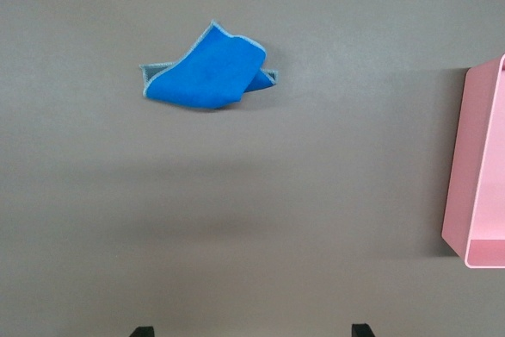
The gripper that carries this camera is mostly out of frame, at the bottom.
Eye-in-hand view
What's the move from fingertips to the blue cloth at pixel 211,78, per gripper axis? Left: 3.4 inches / up: 8.5 inches / forward: 14.6 inches.
